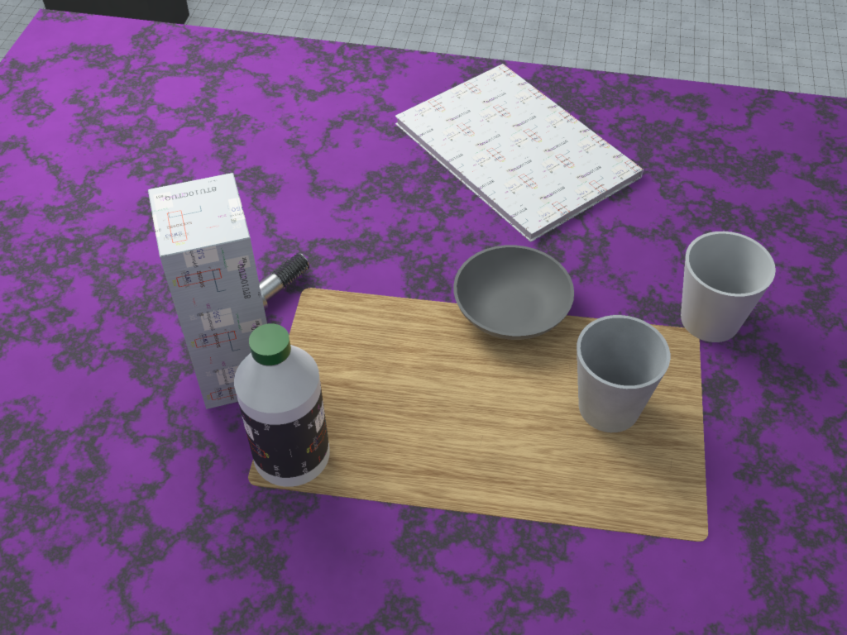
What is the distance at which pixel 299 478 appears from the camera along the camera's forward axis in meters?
0.828

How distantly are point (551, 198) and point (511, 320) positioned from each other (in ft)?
0.555

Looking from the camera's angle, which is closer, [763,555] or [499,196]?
[763,555]

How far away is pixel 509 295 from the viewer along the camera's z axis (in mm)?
965

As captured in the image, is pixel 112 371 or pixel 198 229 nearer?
pixel 198 229

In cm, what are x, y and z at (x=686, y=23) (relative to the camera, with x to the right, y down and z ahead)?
(64.7, -72.5, 242.7)

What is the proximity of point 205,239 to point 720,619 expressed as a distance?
49.2cm

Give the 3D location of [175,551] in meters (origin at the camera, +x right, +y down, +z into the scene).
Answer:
(-0.201, 0.190, 0.799)

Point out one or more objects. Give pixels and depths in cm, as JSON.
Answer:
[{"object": "bottle", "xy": [282, 408], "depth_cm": 74.9}, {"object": "cup", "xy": [723, 273], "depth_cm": 94.1}]

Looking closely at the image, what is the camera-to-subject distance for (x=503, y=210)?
40.77 inches

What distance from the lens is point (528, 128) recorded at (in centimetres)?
111.4

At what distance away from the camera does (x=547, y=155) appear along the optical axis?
108.5cm

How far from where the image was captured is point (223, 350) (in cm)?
83.1

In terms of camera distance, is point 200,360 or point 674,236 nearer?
point 200,360

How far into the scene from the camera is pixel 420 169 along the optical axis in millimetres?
1088

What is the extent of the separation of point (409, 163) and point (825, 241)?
1.467ft

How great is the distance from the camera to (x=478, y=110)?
3.721 ft

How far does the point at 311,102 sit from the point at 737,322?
1.828 feet
